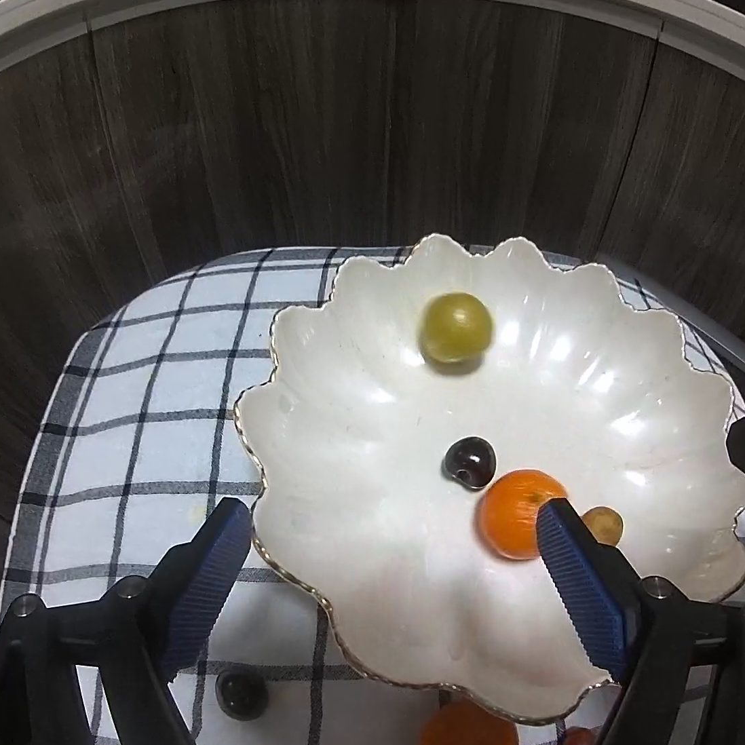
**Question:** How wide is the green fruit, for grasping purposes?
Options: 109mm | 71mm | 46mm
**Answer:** 46mm

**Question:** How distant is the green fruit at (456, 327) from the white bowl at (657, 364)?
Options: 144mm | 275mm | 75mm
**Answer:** 144mm

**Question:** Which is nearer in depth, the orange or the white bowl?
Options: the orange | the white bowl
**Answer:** the orange

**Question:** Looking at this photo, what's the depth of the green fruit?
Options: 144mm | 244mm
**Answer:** 244mm

